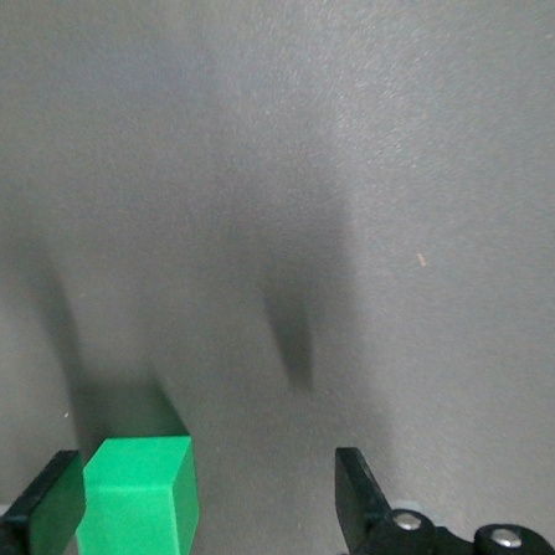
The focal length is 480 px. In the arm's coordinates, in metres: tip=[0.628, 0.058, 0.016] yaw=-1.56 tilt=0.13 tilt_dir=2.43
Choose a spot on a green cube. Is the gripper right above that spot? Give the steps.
Green cube: pixel (135, 530)
Where the gripper would land: (217, 458)
Gap right in the picture ≈ -0.021 m
Gap up in the picture ≈ -0.008 m
Picture right, in the arm's axes = (cos(yaw), sin(yaw)) = (cos(-1.56), sin(-1.56)) = (0.011, -1.000)
Picture up, in the arm's axes = (-sin(yaw), cos(yaw)) = (1.000, 0.011)
Move = gap right * picture right + gap up * picture up = -0.021 * (0.011, -1.000) + (-0.008) * (1.000, 0.011) = (-0.008, 0.021) m
Target = tip + move = (0.628, 0.058) + (-0.008, 0.021) = (0.620, 0.079) m
Length of the move = sqrt((-0.008)^2 + 0.021^2) = 0.022 m
Lined up (within 0.02 m)? 0.022 >= 0.02, so no
